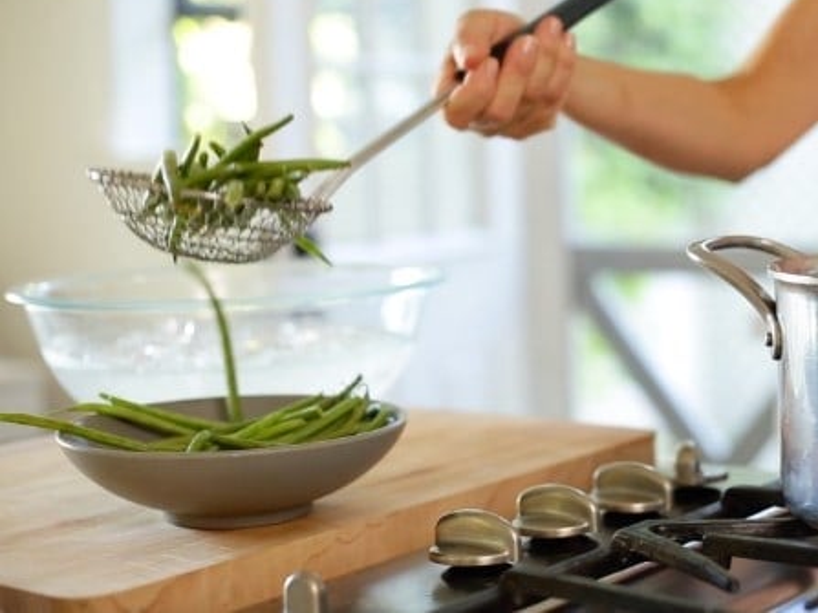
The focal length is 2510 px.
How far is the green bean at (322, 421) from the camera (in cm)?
161.1
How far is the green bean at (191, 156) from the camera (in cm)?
168.7
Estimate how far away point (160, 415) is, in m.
1.64
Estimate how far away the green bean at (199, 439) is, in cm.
157.8
